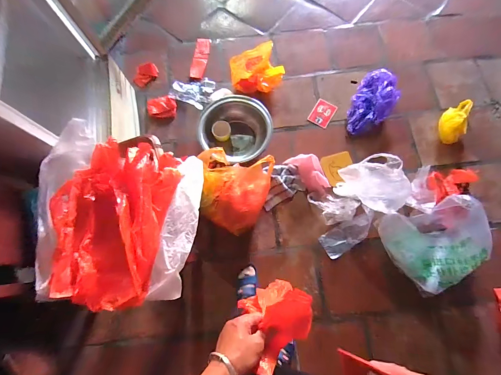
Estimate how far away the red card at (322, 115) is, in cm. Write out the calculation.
Endpoints: (329, 102), (315, 124)
Real size ≈ 13.9 cm
Size in pixels = √((329 - 315)² + (124 - 102)²) = 26 px
Focal length ≈ 260 px
Depth = focal length × real size / size in pixels = 260 × 13.9 / 26 = 139.0 cm
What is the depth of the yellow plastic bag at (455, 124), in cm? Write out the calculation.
Endpoints: (460, 102), (449, 144)
Real size ≈ 21.0 cm
Size in pixels = √((460 - 449)² + (144 - 102)²) = 43 px
Depth = focal length × real size / size in pixels = 260 × 21.0 / 43 = 127.0 cm
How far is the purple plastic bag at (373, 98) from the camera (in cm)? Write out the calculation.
Endpoints: (389, 70), (351, 135)
Real size ≈ 37.7 cm
Size in pixels = √((389 - 351)² + (135 - 70)²) = 75 px
Depth = focal length × real size / size in pixels = 260 × 37.7 / 75 = 130.7 cm
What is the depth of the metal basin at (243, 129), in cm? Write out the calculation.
Endpoints: (197, 128), (273, 128)
Real size ≈ 37.9 cm
Size in pixels = 273 - 197 = 76 px
Depth = focal length × real size / size in pixels = 260 × 37.9 / 76 = 129.7 cm
